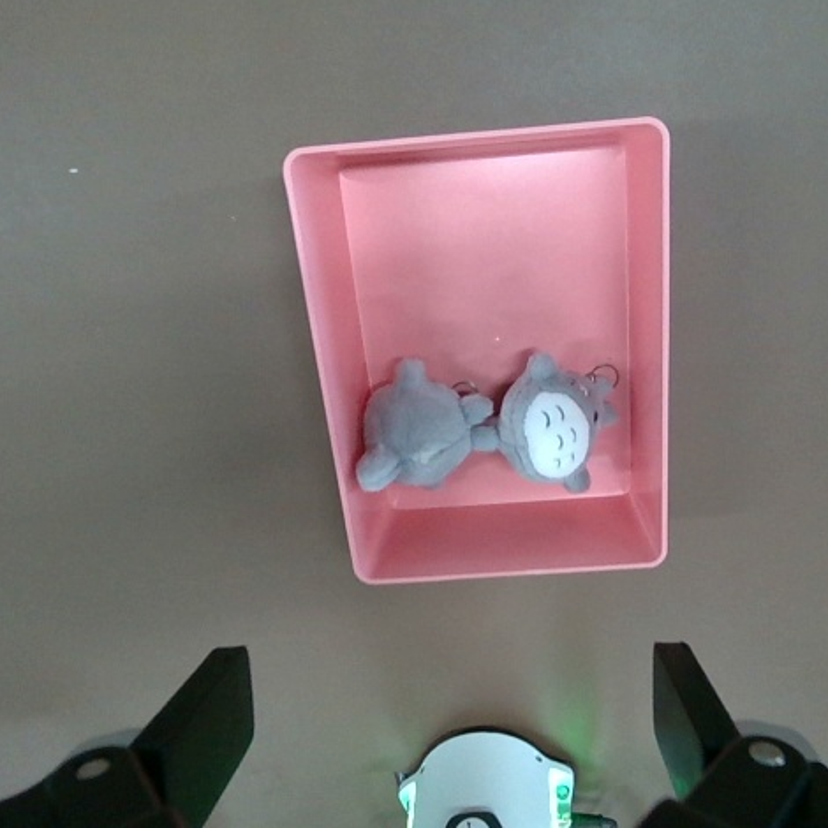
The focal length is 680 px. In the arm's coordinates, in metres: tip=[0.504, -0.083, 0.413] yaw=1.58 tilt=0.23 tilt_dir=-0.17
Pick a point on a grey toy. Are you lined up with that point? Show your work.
Grey toy: at (414, 428)
Spot straight below the gripper: (499, 309)
Gap right in the image ≈ -0.064 m
Gap up in the image ≈ -0.078 m
Image right, in the arm's axes = (cos(yaw), sin(yaw)) = (cos(1.58), sin(1.58)) = (-0.009, 1.000)
Image up, in the arm's axes = (-sin(yaw), cos(yaw)) = (-1.000, -0.009)
Move = gap right * image right + gap up * image up = -0.064 * (-0.009, 1.000) + (-0.078) * (-1.000, -0.009) = (0.079, -0.063) m
Goal = tip + move = (0.504, -0.083) + (0.079, -0.063) = (0.583, -0.146) m
Distance to move = sqrt(0.079^2 + (-0.063)^2) = 0.101 m
Lined up (within 0.02 m)? 0.101 >= 0.02, so no
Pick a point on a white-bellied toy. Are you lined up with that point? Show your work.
White-bellied toy: at (555, 425)
Spot straight below the gripper: (499, 309)
Gap right in the image ≈ 0.043 m
Gap up in the image ≈ -0.073 m
Image right, in the arm's axes = (cos(yaw), sin(yaw)) = (cos(1.58), sin(1.58)) = (-0.009, 1.000)
Image up, in the arm's axes = (-sin(yaw), cos(yaw)) = (-1.000, -0.009)
Move = gap right * image right + gap up * image up = 0.043 * (-0.009, 1.000) + (-0.073) * (-1.000, -0.009) = (0.073, 0.044) m
Goal = tip + move = (0.504, -0.083) + (0.073, 0.044) = (0.577, -0.039) m
Distance to move = sqrt(0.073^2 + 0.044^2) = 0.085 m
Lined up (within 0.02 m)? 0.085 >= 0.02, so no
